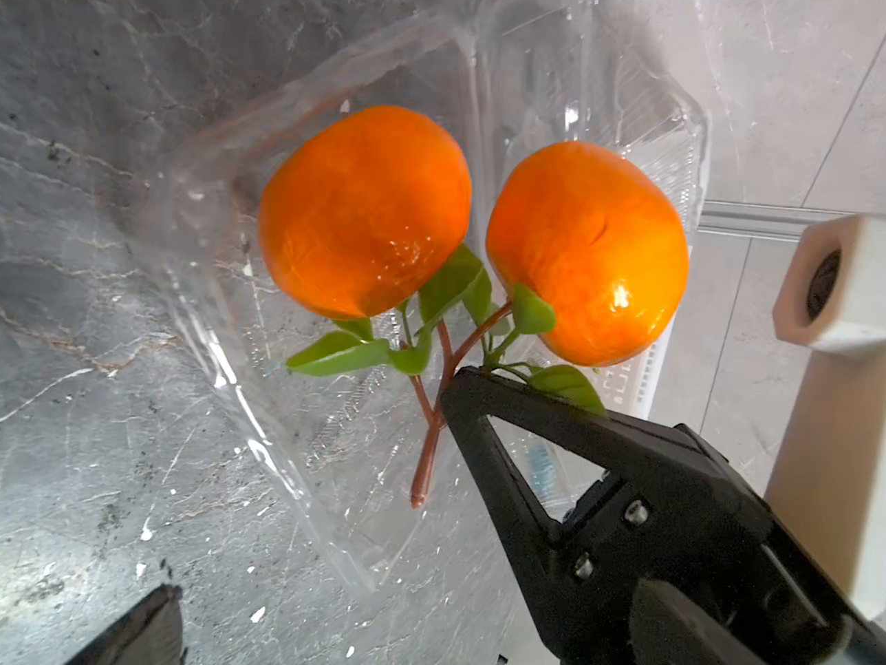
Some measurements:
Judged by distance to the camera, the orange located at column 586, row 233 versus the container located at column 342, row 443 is closer.
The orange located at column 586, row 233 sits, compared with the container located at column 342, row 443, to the right in the photo.
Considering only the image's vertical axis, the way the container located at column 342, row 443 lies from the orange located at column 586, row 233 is down.
